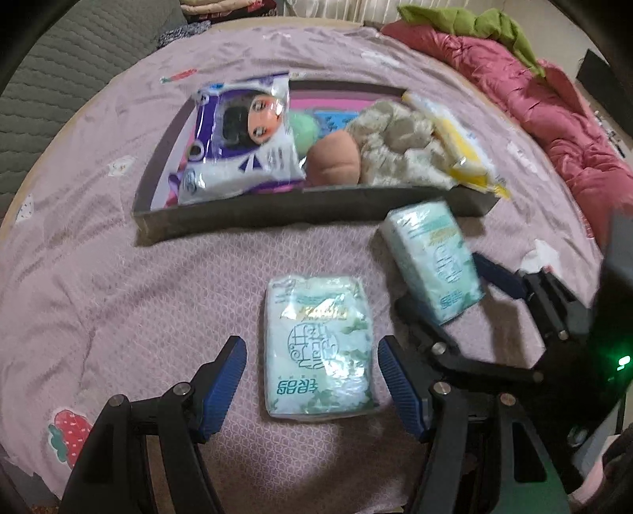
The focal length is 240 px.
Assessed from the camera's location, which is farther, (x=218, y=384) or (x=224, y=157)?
(x=224, y=157)

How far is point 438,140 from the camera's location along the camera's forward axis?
5.81 inches

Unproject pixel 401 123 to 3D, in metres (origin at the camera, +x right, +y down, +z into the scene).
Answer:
(0.067, -0.116, 0.149)

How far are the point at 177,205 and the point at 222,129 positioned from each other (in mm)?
55

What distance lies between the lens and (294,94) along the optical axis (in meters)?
0.256

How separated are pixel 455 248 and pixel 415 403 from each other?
0.113 m

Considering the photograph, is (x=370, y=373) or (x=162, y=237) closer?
(x=370, y=373)

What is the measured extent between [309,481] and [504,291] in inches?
7.33

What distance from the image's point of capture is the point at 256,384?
12.3 cm

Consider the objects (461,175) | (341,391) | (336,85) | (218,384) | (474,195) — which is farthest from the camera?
(336,85)

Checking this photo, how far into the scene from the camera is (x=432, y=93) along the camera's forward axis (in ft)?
1.036

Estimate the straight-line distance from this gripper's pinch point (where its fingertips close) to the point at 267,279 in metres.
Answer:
0.047

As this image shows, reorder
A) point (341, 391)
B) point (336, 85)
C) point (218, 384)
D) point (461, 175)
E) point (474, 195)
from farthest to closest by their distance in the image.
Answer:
point (336, 85) → point (474, 195) → point (461, 175) → point (341, 391) → point (218, 384)

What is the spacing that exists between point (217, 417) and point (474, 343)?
165 millimetres

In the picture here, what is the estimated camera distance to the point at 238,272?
14.6cm

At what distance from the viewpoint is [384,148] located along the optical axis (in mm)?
159

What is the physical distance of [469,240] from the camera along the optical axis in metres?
0.175

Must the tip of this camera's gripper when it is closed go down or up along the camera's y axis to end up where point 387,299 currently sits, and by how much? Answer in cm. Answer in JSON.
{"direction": "up", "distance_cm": 2.0}

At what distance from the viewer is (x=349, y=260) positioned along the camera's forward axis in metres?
0.157

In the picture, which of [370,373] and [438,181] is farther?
[438,181]

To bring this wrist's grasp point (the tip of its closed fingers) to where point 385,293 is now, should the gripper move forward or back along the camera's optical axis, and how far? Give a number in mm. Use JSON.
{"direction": "forward", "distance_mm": 23}

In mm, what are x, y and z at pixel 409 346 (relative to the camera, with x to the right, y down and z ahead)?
(60, 44, 140)

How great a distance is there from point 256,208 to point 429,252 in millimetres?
109

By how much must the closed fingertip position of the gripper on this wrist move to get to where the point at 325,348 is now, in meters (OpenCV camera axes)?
(0.006, 0.000, -0.017)

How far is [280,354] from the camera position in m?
0.113

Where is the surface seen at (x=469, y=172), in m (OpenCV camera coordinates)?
(0.112, -0.075, 0.136)
